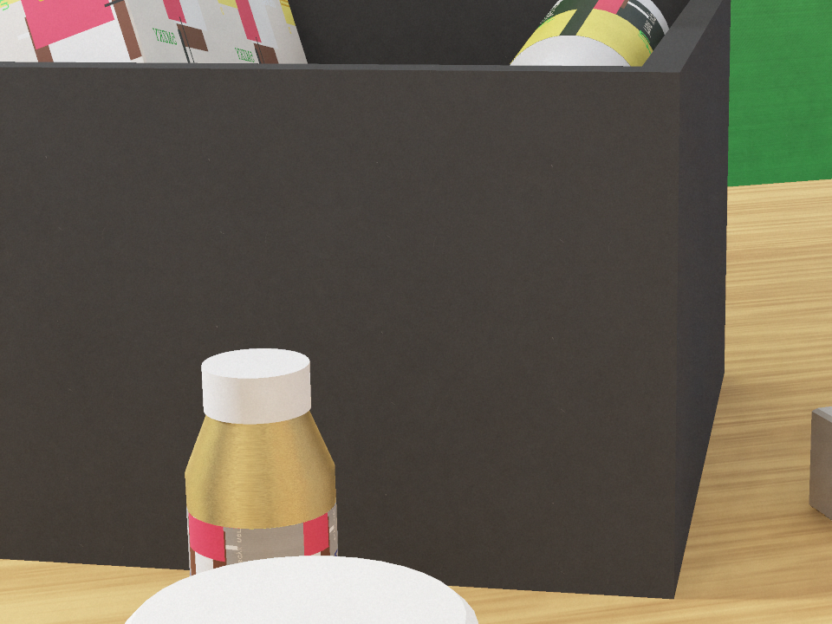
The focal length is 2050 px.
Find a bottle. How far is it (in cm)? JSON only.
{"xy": [258, 464], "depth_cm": 55.7}
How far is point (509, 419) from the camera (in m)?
0.66
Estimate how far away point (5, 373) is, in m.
0.69
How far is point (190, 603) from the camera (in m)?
0.35
